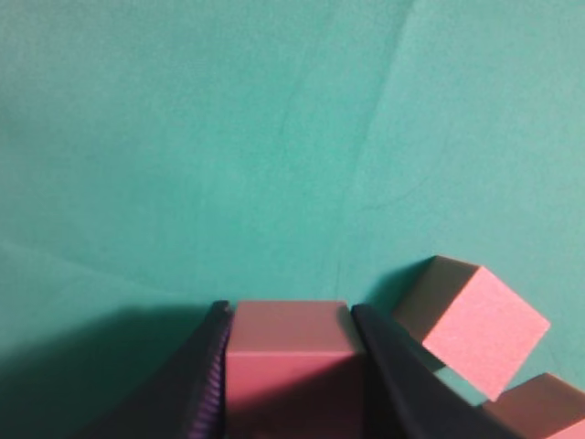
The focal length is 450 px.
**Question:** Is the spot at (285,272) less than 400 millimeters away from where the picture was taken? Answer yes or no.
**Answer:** yes

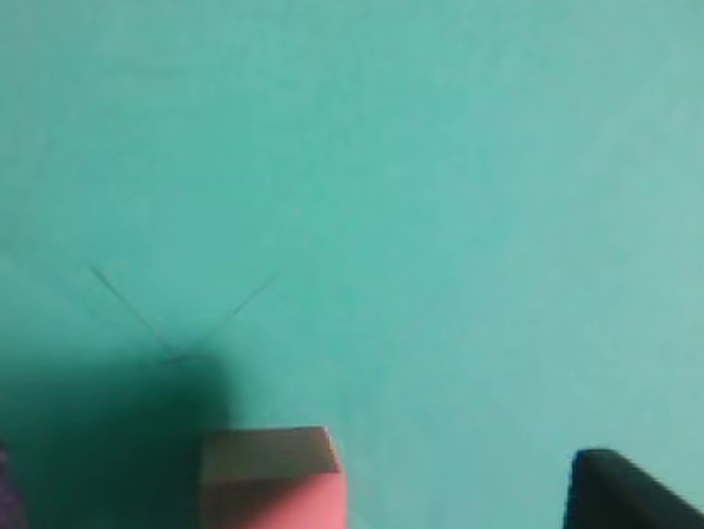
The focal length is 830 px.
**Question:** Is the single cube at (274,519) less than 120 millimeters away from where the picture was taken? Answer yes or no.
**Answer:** no

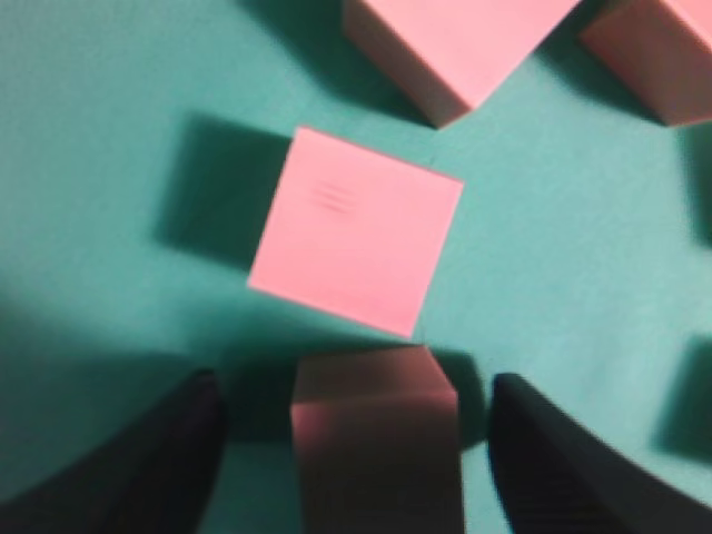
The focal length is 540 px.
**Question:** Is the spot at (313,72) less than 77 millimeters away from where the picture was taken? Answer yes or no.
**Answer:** no

